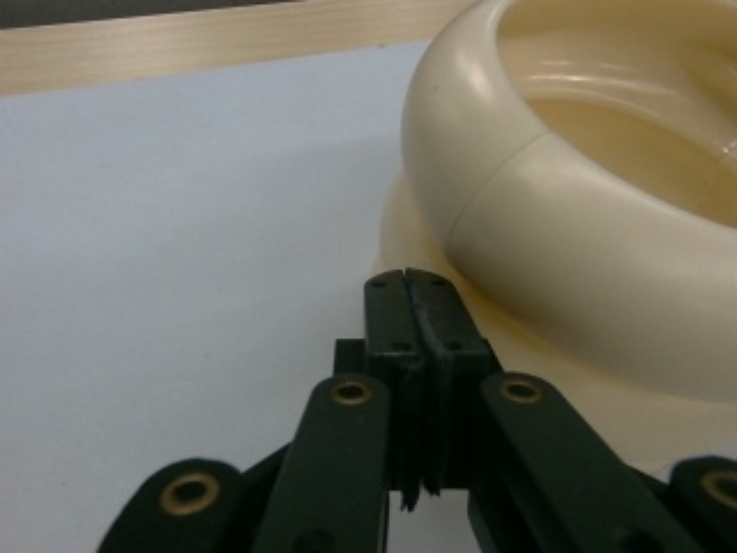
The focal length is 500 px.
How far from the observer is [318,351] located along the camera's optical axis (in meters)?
0.159

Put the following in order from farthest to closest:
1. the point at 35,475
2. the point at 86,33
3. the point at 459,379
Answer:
1. the point at 86,33
2. the point at 35,475
3. the point at 459,379

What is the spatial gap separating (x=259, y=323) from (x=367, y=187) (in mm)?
77

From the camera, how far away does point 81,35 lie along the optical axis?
284mm

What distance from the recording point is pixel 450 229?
0.311 feet

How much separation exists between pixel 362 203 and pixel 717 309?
0.141m

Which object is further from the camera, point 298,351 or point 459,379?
point 298,351

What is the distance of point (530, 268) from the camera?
8.5 cm

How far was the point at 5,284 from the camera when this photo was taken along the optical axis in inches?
6.27

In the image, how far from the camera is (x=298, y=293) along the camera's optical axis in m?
0.172

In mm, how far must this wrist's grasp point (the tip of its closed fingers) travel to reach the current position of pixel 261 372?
62

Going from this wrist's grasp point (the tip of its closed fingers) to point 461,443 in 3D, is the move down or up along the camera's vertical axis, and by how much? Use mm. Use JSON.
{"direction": "down", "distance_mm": 19}

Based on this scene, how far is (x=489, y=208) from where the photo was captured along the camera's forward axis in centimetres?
8.7

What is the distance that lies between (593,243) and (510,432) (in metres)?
0.035

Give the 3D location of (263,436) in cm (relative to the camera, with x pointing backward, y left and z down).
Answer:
(-14.1, 3.0, 4.6)

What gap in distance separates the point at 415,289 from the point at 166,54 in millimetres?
255

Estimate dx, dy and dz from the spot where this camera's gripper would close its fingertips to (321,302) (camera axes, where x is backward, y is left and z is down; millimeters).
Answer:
(-58, 25, 3)

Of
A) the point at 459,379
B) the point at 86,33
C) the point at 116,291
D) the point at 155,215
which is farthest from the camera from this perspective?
the point at 86,33

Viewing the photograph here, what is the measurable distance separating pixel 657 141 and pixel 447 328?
0.130 metres

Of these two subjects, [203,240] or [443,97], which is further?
[203,240]

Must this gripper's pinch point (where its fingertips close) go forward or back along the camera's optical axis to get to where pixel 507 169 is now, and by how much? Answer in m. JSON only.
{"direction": "back", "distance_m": 0.028}

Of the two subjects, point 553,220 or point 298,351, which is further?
point 298,351

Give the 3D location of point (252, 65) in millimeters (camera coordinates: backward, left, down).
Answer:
(-250, 59, -106)

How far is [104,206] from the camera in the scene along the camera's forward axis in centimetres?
18.5

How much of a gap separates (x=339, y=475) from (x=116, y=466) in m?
0.103

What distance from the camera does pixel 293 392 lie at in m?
0.150

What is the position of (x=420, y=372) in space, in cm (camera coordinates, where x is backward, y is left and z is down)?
(-7.9, -0.8, 1.5)
